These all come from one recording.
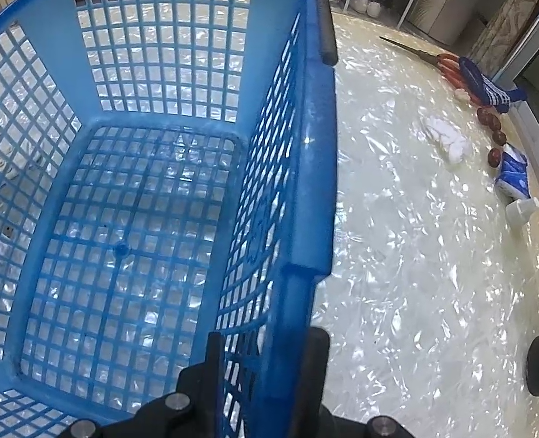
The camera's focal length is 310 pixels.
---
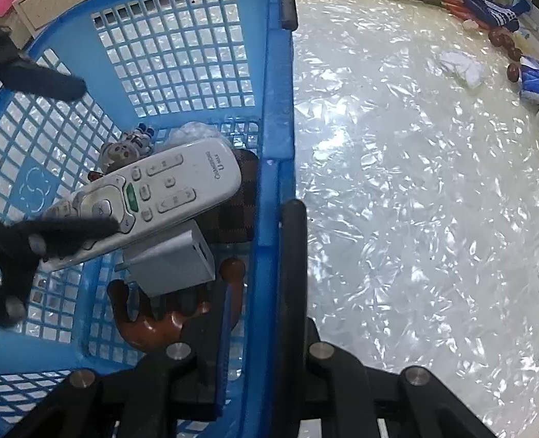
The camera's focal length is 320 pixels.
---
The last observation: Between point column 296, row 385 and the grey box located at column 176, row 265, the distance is 4.9 inches.
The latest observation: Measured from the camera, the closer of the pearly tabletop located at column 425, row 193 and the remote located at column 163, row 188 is the remote.
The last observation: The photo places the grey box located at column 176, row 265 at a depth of 6.9 inches.
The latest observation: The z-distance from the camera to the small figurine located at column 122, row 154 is 8.7 inches.
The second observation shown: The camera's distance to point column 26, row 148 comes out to 6.3 inches.
